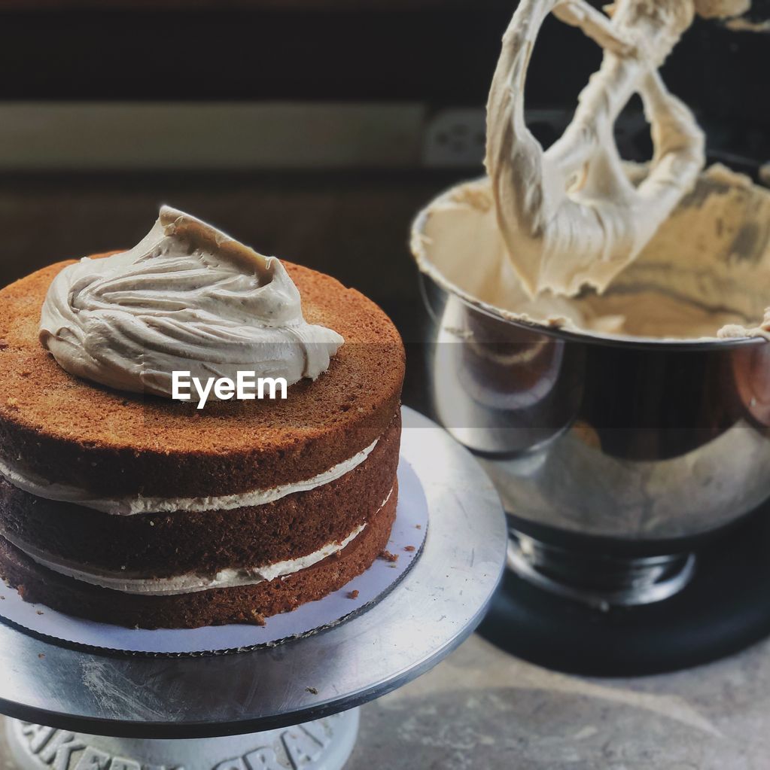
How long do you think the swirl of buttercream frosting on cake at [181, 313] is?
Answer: Around 13.4 cm.
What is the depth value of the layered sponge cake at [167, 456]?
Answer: Around 69.3 cm.
